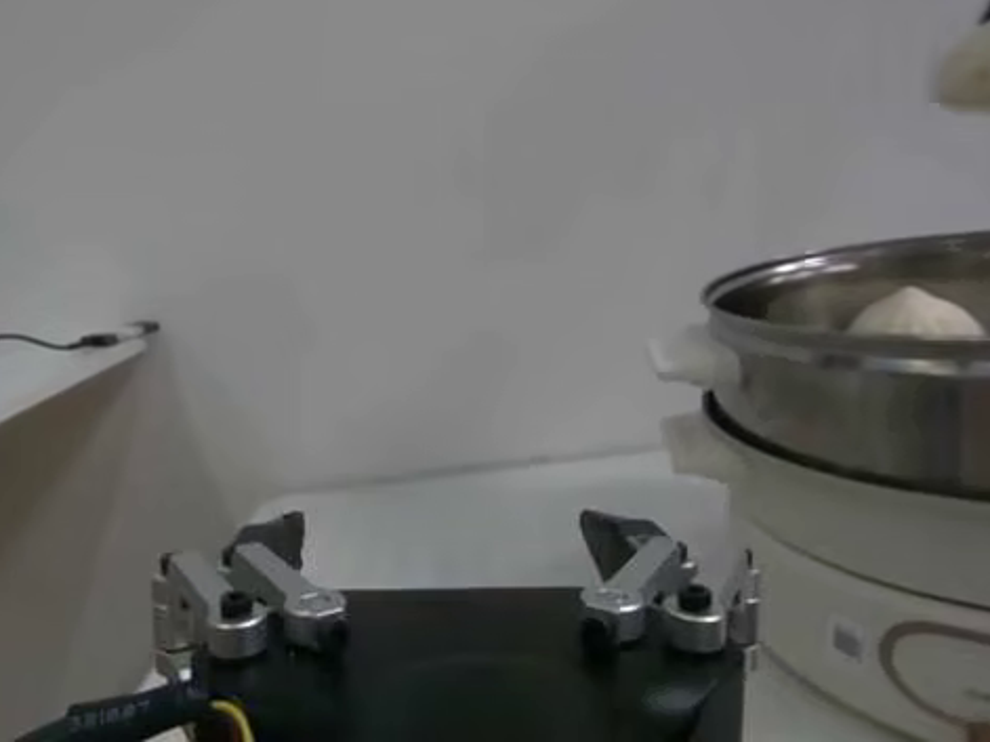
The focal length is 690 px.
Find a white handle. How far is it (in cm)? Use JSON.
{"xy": [688, 358], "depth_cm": 40.0}
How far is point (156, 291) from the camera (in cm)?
75.0
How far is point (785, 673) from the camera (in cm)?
41.0
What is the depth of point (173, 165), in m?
0.716
